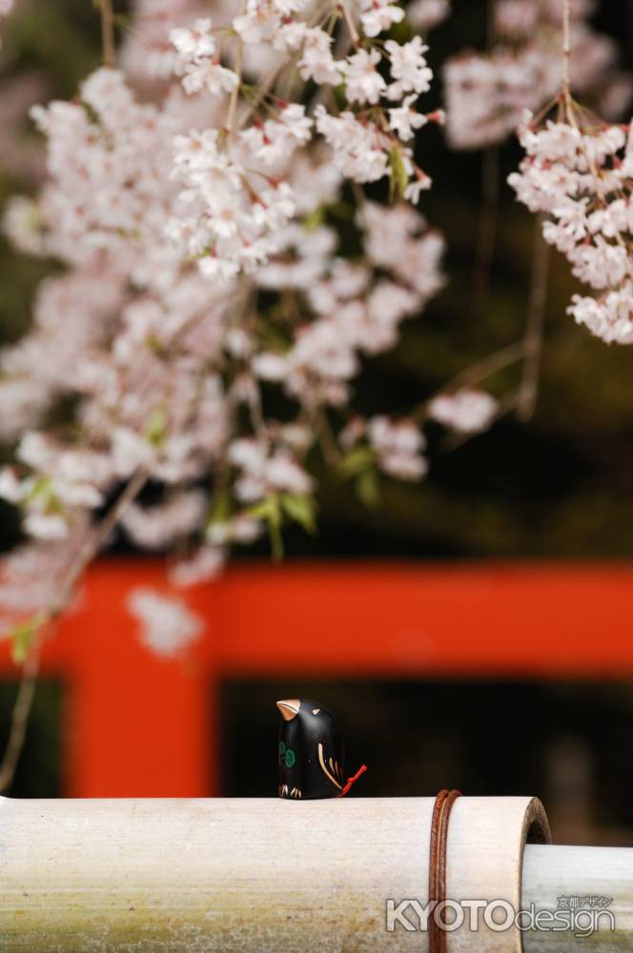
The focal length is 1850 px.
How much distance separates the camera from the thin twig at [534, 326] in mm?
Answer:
1204mm
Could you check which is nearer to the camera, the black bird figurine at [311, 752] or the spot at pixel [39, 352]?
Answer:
the black bird figurine at [311, 752]
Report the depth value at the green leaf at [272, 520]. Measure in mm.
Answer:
1060mm
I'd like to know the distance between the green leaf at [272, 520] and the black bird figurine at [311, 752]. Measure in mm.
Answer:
219mm
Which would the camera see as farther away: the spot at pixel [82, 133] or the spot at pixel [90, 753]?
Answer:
the spot at pixel [90, 753]
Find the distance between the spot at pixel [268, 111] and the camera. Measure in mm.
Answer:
933mm
